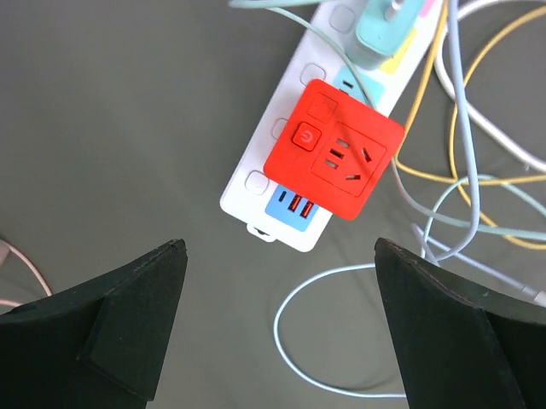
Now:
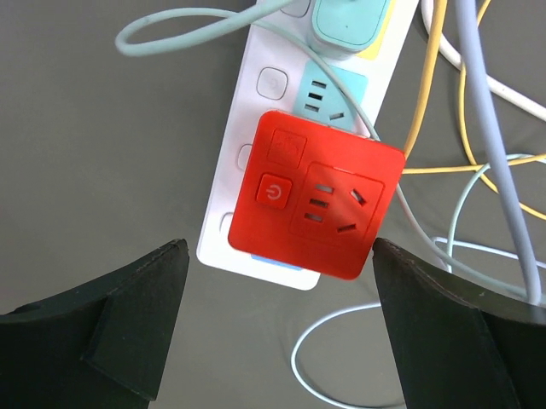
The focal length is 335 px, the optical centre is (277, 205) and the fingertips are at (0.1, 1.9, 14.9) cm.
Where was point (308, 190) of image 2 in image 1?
[331, 141]
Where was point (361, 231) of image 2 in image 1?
[363, 182]
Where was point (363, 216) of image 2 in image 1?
[366, 170]
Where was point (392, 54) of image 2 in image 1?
[406, 73]
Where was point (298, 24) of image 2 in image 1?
[341, 37]
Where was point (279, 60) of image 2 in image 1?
[321, 60]
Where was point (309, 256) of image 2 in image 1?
[322, 194]
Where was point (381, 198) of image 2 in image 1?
[382, 160]
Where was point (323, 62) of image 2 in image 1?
[354, 68]
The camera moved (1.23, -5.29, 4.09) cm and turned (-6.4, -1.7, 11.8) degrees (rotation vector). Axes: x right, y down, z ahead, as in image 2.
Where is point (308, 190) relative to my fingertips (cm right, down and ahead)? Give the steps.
Same point in image 1: (331, 141)
Lens distortion: small
Without the rotation = (331, 141) rotated by (6.4, 1.7, -11.8) degrees = (324, 90)
Disparity in y = 90 - 190 = -100 px
Pixels from centre = 90 - 205 = -115 px
Depth = (focal length × move down - pixels from centre × move ahead) / disparity = (335 × (-5.29) - (-115) × 4.09) / (-100) = (-1772.15 - (-470.35)) / (-100) = -1301.8 / (-100) = 13.0 cm
Right of the camera = (x - centre x) × depth / focal length = (308 - 277) × 13.0 / 335 = 1.2 cm
Down from the camera = (y - centre y) × depth / focal length = (190 - 205) × 13.0 / 335 = -0.6 cm
Offset = (right, down, depth) - fingertips = (1.2, -0.6, 13.0) - (0.1, 1.9, 14.9) = (1.1, -2.5, -1.9) cm
Between the fingers? no
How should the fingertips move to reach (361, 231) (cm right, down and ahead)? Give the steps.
Same point in image 1: (363, 182)
Lens distortion: small
Without the rotation = (363, 182) rotated by (6.4, 1.7, -11.8) degrees = (365, 125)
Disparity in y = 125 - 231 = -106 px
Pixels from centre = 125 - 205 = -80 px
Depth = (focal length × move down - pixels from centre × move ahead) / disparity = (335 × (-5.29) - (-80) × 4.09) / (-106) = (-1772.15 - (-327.2)) / (-106) = -1444.95 / (-106) = 13.6 cm
Right of the camera = (x - centre x) × depth / focal length = (361 - 277) × 13.6 / 335 = 3.4 cm
Down from the camera = (y - centre y) × depth / focal length = (231 - 205) × 13.6 / 335 = 1.1 cm
Offset = (right, down, depth) - fingertips = (3.4, 1.1, 13.6) - (0.1, 1.9, 14.9) = (3.3, -0.8, -1.3) cm
Between the fingers? maybe
